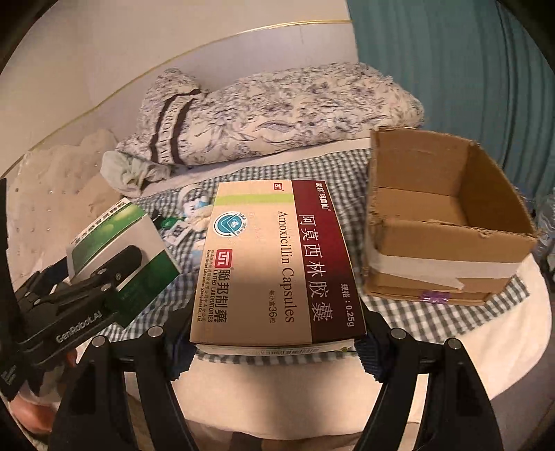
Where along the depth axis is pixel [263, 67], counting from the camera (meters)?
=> 1.009
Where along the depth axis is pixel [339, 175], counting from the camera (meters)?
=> 0.504
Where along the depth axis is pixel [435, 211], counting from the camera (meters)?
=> 0.346
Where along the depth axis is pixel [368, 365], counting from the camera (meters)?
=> 0.072
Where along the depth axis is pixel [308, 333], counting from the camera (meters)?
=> 0.076
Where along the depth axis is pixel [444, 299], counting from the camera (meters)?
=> 0.222
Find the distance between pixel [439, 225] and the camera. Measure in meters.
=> 0.153
